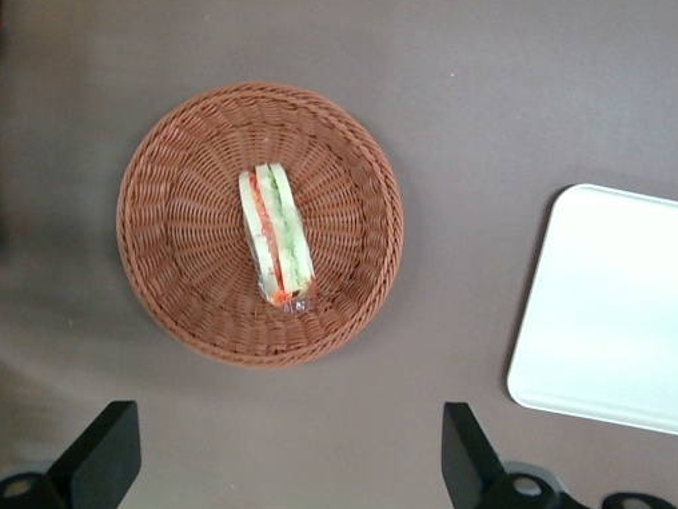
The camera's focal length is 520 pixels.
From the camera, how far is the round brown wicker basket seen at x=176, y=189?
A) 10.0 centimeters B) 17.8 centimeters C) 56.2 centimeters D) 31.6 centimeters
C
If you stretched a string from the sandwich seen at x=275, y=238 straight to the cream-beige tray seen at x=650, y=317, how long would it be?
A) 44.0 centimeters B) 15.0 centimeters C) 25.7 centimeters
A
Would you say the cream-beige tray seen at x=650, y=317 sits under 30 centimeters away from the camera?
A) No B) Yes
A
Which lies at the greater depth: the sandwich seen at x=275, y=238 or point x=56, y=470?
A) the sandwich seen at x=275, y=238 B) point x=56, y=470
A
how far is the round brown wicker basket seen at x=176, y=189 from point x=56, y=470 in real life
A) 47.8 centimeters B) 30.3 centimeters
A
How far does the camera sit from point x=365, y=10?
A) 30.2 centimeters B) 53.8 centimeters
B
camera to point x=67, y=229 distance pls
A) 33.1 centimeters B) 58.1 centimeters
B
